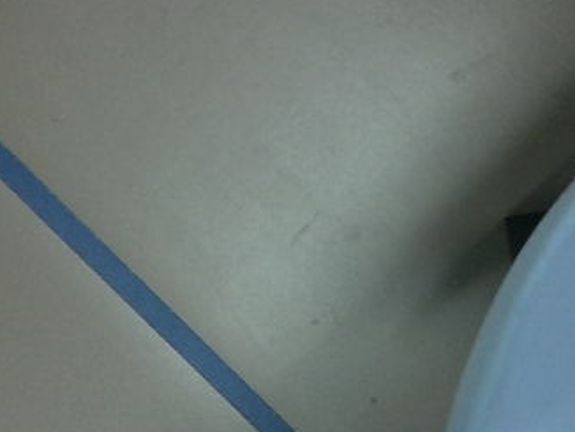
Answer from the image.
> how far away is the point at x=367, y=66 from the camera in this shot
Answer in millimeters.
About 251 millimeters.
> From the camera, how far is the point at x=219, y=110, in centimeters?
About 26.4 centimeters.
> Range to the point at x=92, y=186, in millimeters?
About 279 millimeters.
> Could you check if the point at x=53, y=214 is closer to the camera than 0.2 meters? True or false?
False.
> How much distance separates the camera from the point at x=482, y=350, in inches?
About 6.2 inches.
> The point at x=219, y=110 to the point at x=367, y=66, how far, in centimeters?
About 4.9 centimeters.
